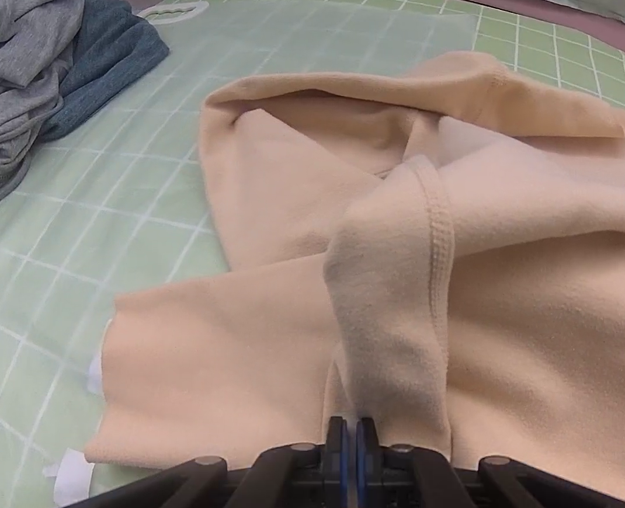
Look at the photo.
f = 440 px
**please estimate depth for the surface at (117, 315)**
Close to 18.9 cm.

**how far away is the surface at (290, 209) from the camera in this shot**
20.8 cm or so.

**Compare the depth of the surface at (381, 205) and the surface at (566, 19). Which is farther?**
The surface at (566, 19) lies farther out.

